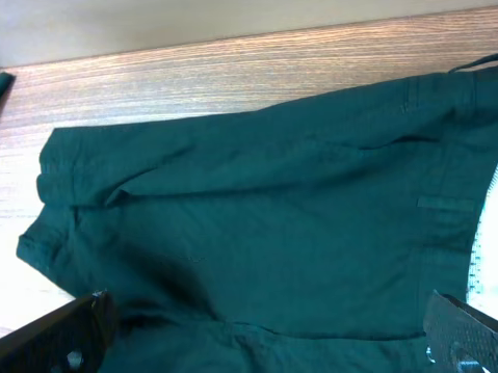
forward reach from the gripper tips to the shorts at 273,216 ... 23 cm
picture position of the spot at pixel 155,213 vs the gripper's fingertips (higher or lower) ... higher
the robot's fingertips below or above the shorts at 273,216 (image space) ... below
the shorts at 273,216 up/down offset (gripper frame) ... 10 cm down
